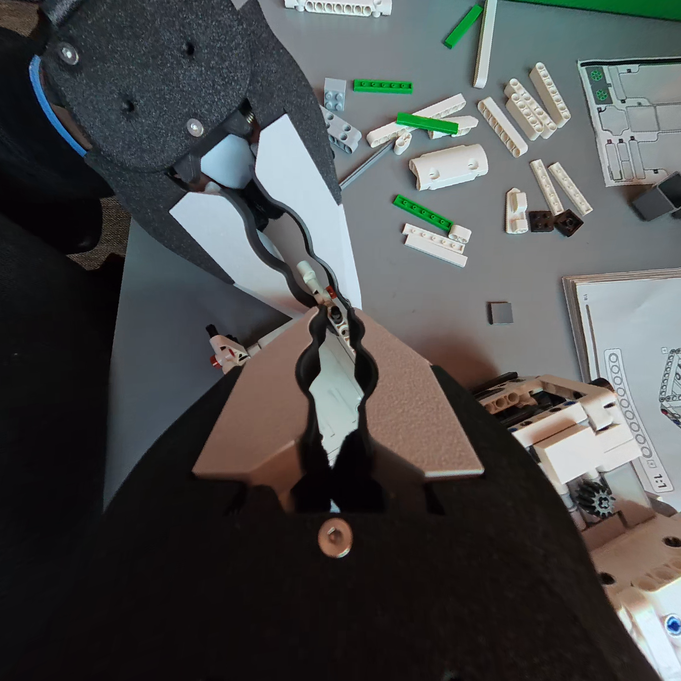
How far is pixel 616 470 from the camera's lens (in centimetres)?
12.9

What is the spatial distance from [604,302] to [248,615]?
0.910ft

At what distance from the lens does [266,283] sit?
0.145 m

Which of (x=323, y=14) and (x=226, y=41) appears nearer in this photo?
(x=226, y=41)

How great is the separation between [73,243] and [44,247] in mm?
96

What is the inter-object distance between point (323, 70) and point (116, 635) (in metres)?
0.327

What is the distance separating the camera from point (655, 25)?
0.840 feet

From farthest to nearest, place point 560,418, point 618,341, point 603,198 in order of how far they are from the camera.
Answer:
1. point 603,198
2. point 618,341
3. point 560,418

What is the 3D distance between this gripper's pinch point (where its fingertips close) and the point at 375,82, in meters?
0.212

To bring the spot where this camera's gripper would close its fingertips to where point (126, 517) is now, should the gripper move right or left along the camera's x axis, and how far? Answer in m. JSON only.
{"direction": "left", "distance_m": 0.041}

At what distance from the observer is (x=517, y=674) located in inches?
1.44

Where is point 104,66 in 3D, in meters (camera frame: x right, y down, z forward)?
(-0.083, -0.097, 0.101)

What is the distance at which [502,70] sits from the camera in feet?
0.796

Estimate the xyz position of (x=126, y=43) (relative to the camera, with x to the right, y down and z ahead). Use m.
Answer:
(-0.074, -0.103, 0.099)

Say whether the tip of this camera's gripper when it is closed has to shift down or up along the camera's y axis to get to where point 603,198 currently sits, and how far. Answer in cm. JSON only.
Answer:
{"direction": "up", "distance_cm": 10.0}

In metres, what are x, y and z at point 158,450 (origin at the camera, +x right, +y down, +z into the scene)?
(-0.044, 0.026, 0.069)

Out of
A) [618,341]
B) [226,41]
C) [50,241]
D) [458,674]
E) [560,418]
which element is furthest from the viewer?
[50,241]

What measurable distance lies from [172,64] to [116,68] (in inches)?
0.76

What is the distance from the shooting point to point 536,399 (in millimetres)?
168

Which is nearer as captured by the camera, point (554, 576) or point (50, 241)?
point (554, 576)

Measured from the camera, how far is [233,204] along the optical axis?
0.127 metres

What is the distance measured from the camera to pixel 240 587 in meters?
0.044

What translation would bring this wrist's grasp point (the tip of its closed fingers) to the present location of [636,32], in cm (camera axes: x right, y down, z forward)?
(26.4, -25.9, 10.2)

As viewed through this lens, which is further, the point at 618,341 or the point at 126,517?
the point at 618,341

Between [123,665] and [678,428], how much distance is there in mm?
308

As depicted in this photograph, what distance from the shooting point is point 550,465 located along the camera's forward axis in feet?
0.403

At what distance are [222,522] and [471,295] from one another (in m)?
0.214
